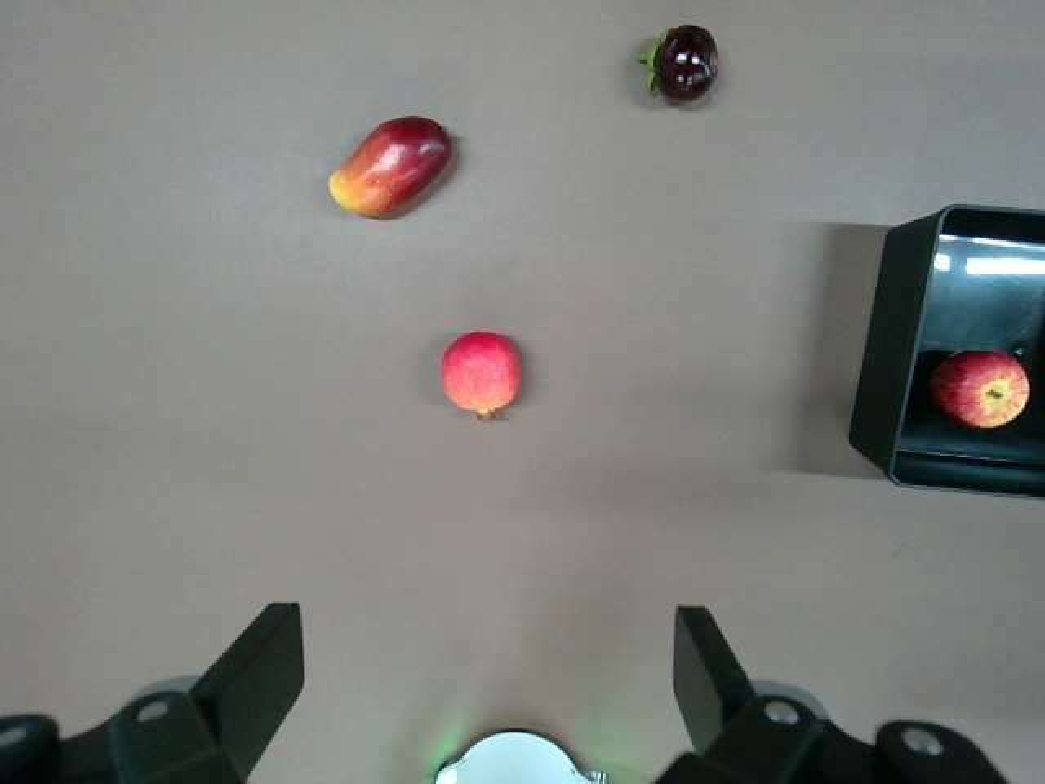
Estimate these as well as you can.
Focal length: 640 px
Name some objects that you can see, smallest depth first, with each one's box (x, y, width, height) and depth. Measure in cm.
1. red apple: [328, 116, 124, 101]; 57.2 cm
2. red apple: [929, 350, 101, 78]; 57.3 cm
3. red apple: [441, 332, 80, 89]; 59.1 cm
4. black plastic bin: [849, 204, 196, 294]; 61.7 cm

